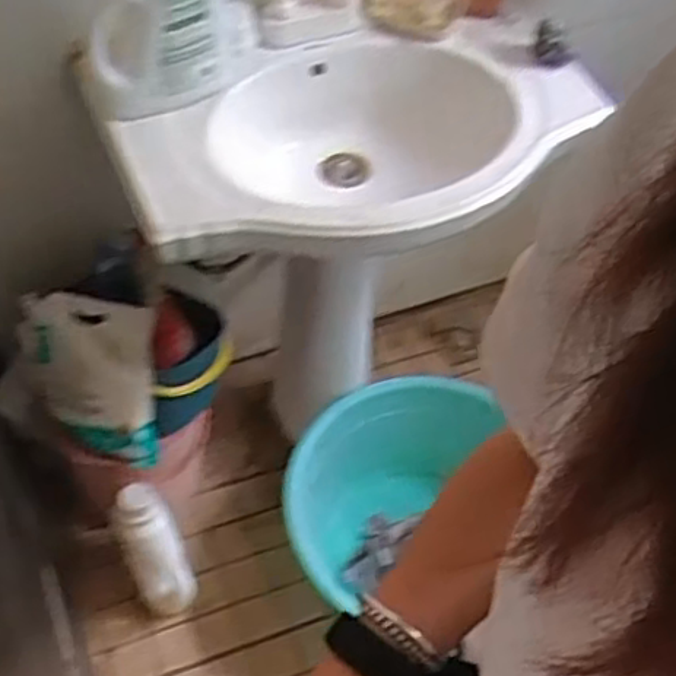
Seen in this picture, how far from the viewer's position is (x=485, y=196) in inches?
41.56

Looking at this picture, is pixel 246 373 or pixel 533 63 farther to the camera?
pixel 246 373

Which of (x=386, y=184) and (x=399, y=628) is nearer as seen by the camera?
(x=399, y=628)

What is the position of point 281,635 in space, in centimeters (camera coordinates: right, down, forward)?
(-9.5, 49.6, 147.2)

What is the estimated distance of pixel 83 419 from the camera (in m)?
1.285

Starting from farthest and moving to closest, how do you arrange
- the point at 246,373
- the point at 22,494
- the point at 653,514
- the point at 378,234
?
the point at 246,373
the point at 22,494
the point at 378,234
the point at 653,514

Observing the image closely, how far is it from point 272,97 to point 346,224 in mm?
293

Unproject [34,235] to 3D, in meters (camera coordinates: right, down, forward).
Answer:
(-0.460, -0.155, 1.341)

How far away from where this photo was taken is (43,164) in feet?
4.189

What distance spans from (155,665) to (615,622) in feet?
4.134

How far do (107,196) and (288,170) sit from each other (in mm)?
316

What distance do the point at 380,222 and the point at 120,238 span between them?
55.3cm

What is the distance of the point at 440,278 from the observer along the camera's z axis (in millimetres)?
1828

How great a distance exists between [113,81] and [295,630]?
92.0 centimetres

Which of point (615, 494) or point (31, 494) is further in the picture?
point (31, 494)

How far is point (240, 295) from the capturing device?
153.0 centimetres

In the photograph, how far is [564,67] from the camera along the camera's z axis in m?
1.183

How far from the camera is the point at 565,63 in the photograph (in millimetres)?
1184

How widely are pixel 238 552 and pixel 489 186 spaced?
820mm

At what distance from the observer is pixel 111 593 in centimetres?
148.0

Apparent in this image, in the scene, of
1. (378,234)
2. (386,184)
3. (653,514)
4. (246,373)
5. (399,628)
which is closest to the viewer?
(653,514)

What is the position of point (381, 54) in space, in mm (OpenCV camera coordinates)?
(59, -384, 1237)

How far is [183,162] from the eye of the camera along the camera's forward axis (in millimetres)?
1109
